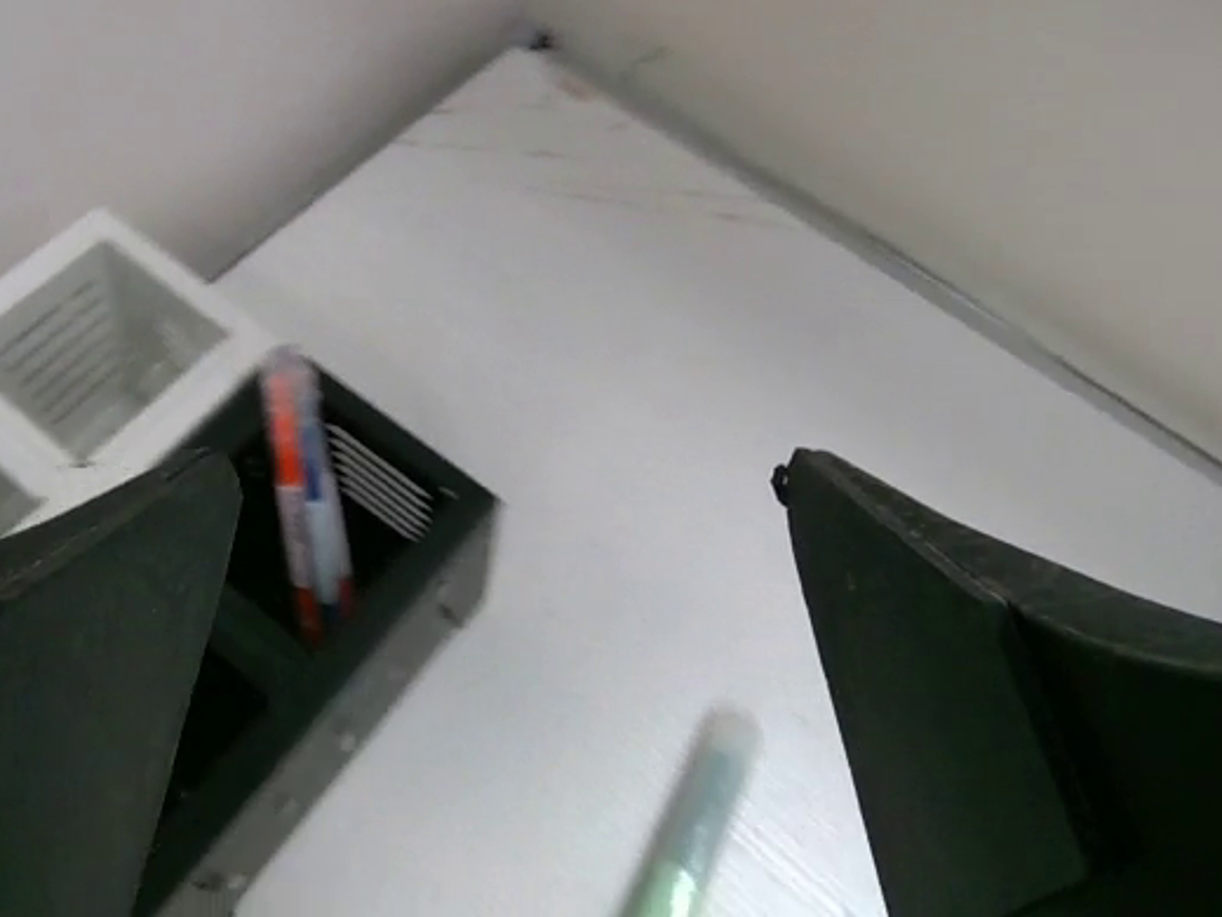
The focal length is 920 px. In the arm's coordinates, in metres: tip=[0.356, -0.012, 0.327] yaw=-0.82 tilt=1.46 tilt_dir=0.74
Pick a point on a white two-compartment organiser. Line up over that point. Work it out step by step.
White two-compartment organiser: pixel (76, 372)
Going straight down, the gripper lands at: (455, 779)
Error right in the picture ≈ -0.184 m
Error up in the picture ≈ 0.158 m
Picture right, in the arm's axes = (cos(yaw), sin(yaw)) = (cos(-0.82), sin(-0.82)) = (0.682, -0.731)
Picture up, in the arm's axes = (-sin(yaw), cos(yaw)) = (0.731, 0.682)
Move = error right * picture right + error up * picture up = -0.184 * (0.682, -0.731) + 0.158 * (0.731, 0.682) = (-0.010, 0.242) m
New position = tip + move = (0.356, -0.012) + (-0.010, 0.242) = (0.346, 0.230) m
Length of the move = sqrt((-0.010)^2 + 0.242^2) = 0.242 m
Lined up to begin with (within 0.02 m)? 0.242 >= 0.02, so no
